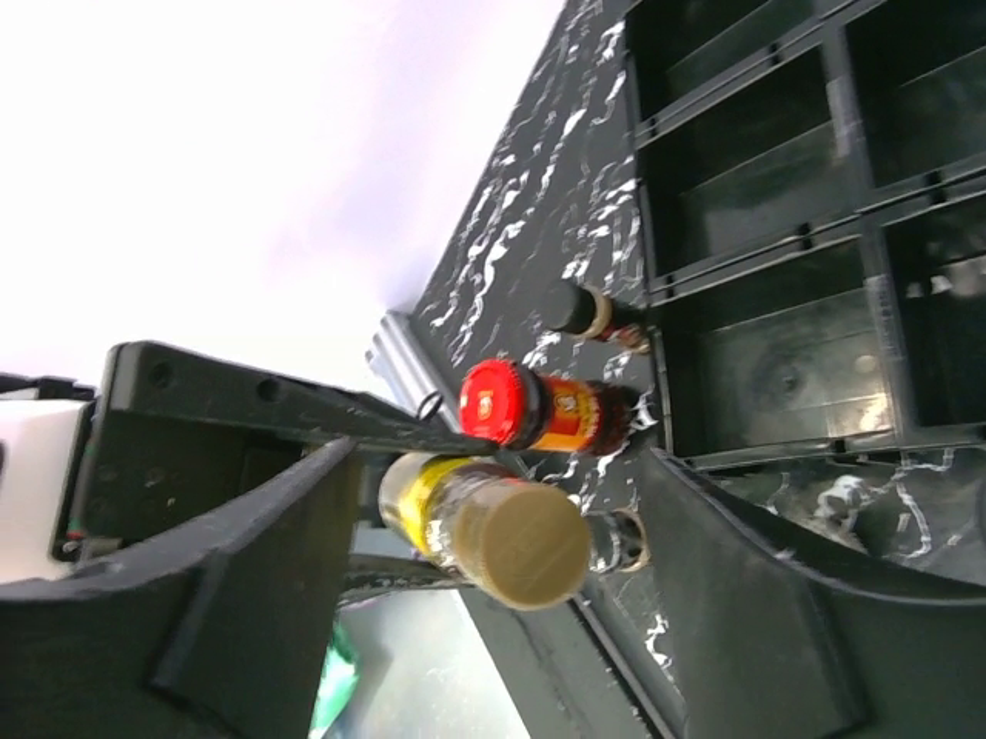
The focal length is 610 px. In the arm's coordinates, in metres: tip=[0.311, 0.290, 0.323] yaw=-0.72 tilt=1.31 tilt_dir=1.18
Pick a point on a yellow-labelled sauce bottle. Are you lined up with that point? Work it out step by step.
Yellow-labelled sauce bottle: at (509, 531)
Spot straight below the gripper: (910, 506)
Error right in the image ≈ 0.007 m (measured parallel to the ground, though from here the point appears left of the landing spot)
Error up in the image ≈ -0.018 m
Image right, in the arm's axes = (cos(yaw), sin(yaw)) = (cos(-0.72), sin(-0.72)) = (0.752, -0.659)
Image up, in the arm's axes = (-sin(yaw), cos(yaw)) = (0.659, 0.752)
Move = error right × image right + error up × image up = 0.007 × (0.752, -0.659) + (-0.018) × (0.659, 0.752) = (-0.007, -0.018) m
New position = tip + move = (0.311, 0.290) + (-0.007, -0.018) = (0.304, 0.272) m
Distance to move = √((-0.007)² + (-0.018)²) = 0.019 m
Lined up (within 0.02 m)? 0.019 < 0.02, so yes
